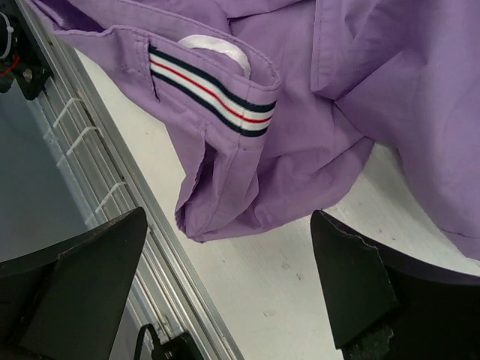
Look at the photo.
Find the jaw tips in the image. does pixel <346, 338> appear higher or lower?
lower
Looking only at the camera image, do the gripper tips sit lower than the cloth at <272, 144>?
yes
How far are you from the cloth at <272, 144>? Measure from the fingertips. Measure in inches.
around 4.6in
